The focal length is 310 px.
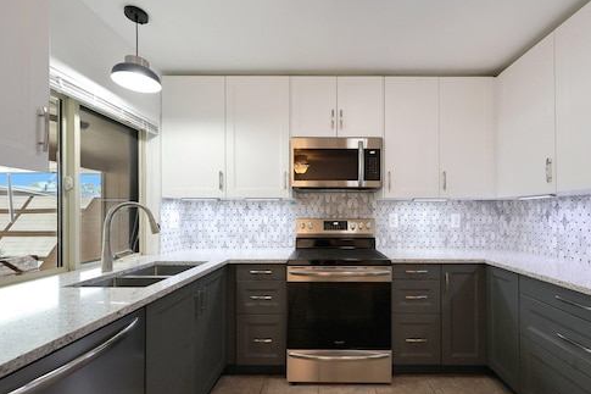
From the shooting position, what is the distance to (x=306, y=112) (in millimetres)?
2575

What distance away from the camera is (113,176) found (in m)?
2.39

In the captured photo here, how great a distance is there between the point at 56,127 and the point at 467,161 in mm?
2807

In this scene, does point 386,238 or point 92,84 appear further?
point 386,238

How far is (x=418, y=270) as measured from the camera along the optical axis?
7.05ft

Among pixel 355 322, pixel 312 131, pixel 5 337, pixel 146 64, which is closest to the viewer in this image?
pixel 5 337

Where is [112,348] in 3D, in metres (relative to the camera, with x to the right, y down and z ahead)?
(-0.62, 0.52, 1.11)

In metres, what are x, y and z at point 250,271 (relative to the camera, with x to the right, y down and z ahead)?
(-0.32, 0.55, 2.29)

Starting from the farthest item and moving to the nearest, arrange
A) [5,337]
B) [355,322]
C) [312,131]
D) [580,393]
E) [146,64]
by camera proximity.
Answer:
[312,131]
[355,322]
[146,64]
[580,393]
[5,337]

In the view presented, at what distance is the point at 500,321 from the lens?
1.90 metres

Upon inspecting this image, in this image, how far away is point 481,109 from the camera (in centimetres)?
244

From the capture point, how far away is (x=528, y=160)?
6.44ft

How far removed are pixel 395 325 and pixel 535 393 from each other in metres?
0.87

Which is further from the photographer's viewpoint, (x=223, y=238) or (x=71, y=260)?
(x=223, y=238)

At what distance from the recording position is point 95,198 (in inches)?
85.7

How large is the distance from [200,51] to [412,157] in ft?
5.93

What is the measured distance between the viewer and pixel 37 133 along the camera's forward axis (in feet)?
3.77

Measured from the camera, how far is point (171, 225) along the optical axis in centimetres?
281

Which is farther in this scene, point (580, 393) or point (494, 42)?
point (494, 42)

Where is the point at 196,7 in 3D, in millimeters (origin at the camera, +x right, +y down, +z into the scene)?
(-546, -1071, 1876)

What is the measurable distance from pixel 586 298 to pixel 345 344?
142cm

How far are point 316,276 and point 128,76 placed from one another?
1613 mm

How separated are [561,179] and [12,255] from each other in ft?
9.61
